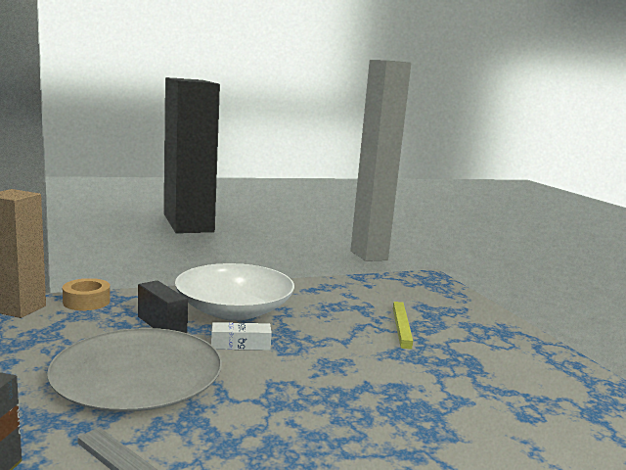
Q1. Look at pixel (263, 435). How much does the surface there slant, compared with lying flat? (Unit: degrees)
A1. 0

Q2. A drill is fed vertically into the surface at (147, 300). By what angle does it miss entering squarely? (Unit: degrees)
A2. 90

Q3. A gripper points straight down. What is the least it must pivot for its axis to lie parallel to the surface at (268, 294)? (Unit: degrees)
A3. 55

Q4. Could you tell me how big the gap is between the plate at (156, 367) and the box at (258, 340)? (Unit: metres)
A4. 0.007

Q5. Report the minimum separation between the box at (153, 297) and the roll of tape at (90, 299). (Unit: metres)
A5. 0.048

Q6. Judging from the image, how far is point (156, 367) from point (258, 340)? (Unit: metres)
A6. 0.102

